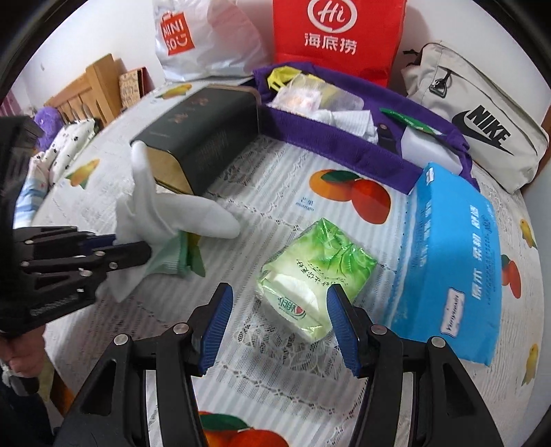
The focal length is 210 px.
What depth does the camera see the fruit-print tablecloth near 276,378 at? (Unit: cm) I'd estimate 11.7 centimeters.
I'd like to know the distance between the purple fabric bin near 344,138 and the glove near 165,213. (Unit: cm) Looks like 17.3 centimeters.
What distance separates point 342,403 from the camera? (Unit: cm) Maybe 10.6 centimeters.
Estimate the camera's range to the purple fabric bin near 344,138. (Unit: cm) About 18.5 centimeters from the camera.
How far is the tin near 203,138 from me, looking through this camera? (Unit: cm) Roughly 15.1 centimeters.
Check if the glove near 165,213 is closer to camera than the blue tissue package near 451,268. no
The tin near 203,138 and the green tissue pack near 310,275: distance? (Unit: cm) Approximately 13.3 centimeters.
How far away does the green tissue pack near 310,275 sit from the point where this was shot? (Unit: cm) Around 12.8 centimeters.
